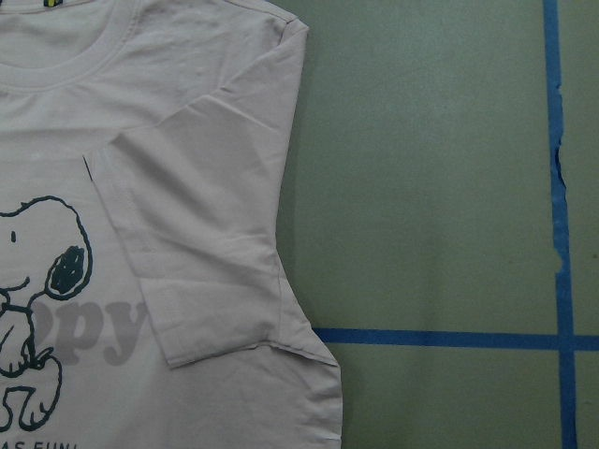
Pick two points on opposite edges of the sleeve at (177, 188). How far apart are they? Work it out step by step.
Physical span ≈ 14.0 cm
Endpoints: (95, 184), (278, 195)
Span in pixels = √((278 - 95)² + (195 - 184)²) = 183 px
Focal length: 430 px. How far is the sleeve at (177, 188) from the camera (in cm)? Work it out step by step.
Distance from the camera = focal length · physical span / span in pixels = 430 · 14.0 / 183 = 32.9 cm
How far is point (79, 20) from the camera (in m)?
0.348
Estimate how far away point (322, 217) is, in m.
0.310
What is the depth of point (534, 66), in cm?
30.8
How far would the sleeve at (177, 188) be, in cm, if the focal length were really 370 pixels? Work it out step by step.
Distance from the camera = focal length · physical span / span in pixels = 370 · 14.0 / 183 = 28.3 cm
